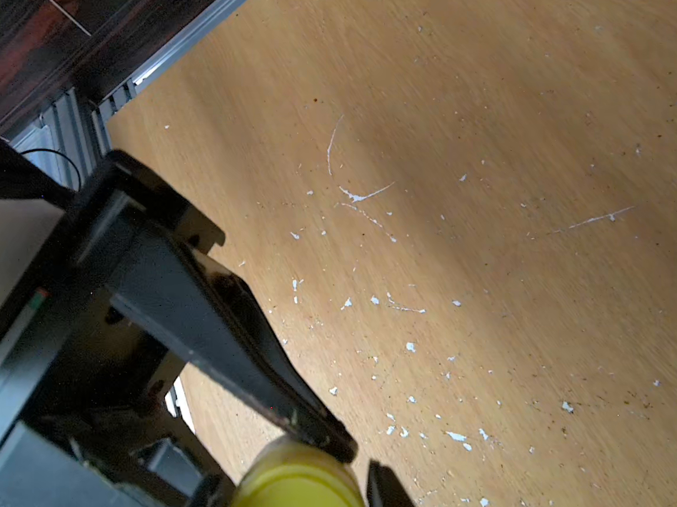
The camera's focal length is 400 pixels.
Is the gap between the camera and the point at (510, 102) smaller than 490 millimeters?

Yes.

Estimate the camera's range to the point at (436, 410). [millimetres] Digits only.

335

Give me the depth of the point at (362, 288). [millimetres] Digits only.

377

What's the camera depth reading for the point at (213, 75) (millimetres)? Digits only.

501

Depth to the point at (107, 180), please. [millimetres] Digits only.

109

